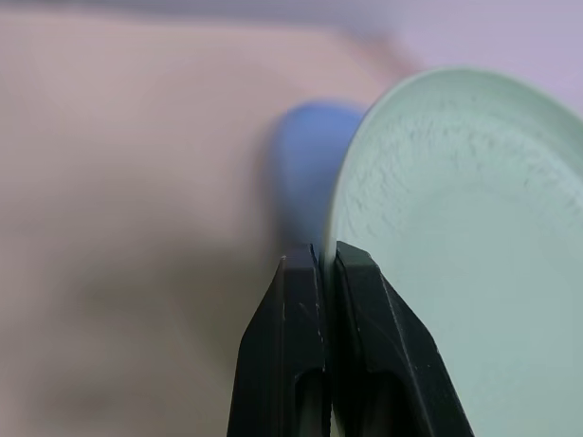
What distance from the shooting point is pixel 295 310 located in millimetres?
68

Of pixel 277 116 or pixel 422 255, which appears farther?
pixel 277 116

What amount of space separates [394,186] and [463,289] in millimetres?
45

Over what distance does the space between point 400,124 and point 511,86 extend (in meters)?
0.066

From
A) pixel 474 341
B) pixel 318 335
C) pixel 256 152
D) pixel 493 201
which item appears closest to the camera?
pixel 318 335

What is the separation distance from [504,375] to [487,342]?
1.2cm

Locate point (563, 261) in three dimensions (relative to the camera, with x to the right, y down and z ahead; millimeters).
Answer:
(124, 20, 170)

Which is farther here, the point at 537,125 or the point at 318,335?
the point at 537,125

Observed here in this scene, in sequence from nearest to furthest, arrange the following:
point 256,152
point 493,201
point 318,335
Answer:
point 318,335 < point 493,201 < point 256,152

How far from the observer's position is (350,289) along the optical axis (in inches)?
2.86

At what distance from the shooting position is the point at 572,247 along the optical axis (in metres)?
0.176

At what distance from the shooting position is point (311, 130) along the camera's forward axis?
240mm

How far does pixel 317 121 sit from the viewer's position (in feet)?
0.815

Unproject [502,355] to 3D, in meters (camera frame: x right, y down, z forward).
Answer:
(0.074, 0.048, 0.129)

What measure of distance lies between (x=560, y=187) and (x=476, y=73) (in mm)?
73

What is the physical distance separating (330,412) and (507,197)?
14.1 cm

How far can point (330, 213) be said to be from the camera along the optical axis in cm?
9.9

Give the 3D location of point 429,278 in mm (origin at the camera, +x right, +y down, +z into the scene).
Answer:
(49, 21, 132)

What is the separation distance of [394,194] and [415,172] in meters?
0.015

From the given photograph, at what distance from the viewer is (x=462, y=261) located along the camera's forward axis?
14.1 centimetres

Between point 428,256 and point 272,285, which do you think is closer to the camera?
point 272,285

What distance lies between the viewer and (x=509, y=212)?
0.164 m

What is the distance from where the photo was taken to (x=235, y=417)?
56 mm
